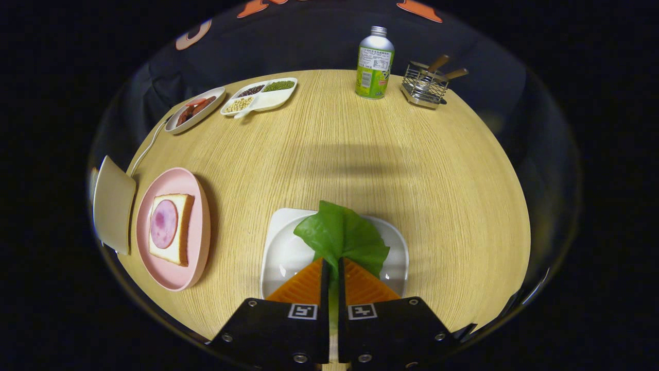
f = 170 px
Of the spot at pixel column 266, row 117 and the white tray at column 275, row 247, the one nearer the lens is the white tray at column 275, row 247.
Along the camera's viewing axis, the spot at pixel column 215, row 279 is 0.139 metres out.
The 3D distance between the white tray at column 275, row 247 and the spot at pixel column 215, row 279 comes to 0.101 metres.
